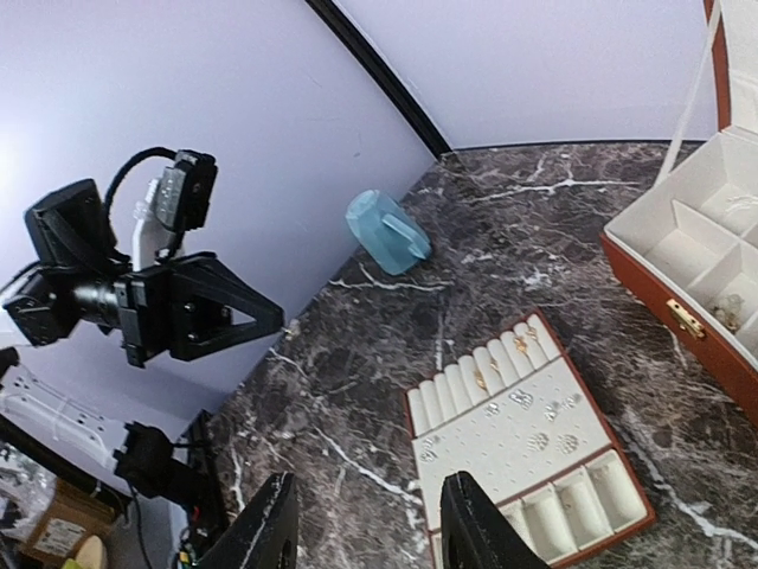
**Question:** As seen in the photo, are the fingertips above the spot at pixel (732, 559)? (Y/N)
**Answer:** Y

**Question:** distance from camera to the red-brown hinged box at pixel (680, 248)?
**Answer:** About 29.1 centimetres

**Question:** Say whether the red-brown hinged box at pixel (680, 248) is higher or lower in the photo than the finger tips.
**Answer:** Higher

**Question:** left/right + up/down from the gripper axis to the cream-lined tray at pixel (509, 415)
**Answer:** Right by 11.0 centimetres, then down by 13.2 centimetres

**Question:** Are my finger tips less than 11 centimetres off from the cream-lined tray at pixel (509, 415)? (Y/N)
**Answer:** N

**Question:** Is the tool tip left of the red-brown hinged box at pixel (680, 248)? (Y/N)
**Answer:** Y

